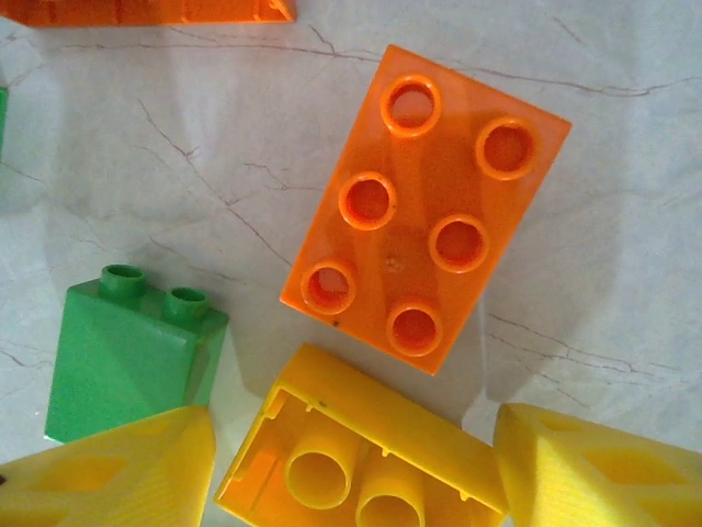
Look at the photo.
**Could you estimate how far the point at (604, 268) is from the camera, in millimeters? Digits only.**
86

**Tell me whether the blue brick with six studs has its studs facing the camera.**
They face the camera, but that brick is orange, not blue.

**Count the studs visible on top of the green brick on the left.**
Two studs.

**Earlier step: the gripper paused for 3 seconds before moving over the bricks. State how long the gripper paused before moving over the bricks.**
The gripper paused for 3 seconds.

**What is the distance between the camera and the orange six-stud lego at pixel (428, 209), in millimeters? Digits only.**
69

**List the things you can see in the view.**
There are orange, green and yellow toy bricks and two yellow gripper fingers over a pale, veined surface.

